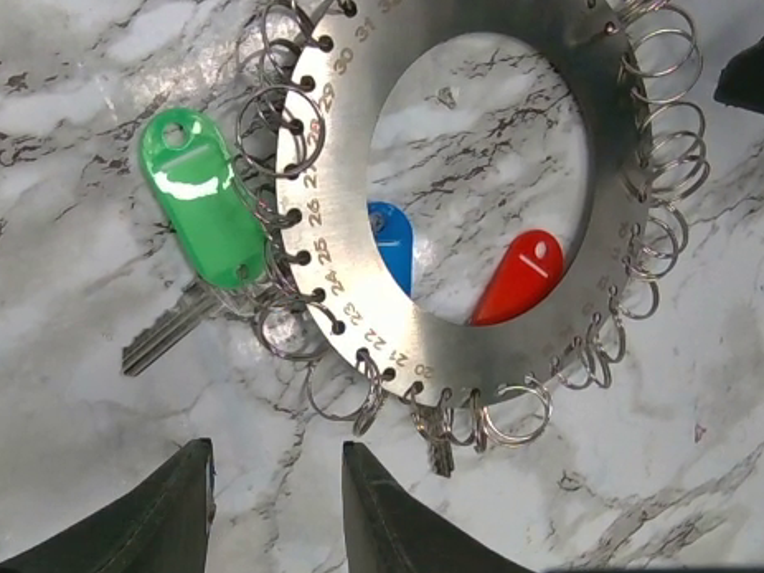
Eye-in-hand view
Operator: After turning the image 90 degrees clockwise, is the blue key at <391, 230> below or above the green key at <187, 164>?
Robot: below
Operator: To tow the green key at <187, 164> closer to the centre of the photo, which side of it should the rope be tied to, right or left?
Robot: right
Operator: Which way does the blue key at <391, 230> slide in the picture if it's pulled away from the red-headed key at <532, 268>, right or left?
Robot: left
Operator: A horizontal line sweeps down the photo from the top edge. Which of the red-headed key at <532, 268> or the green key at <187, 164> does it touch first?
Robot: the green key
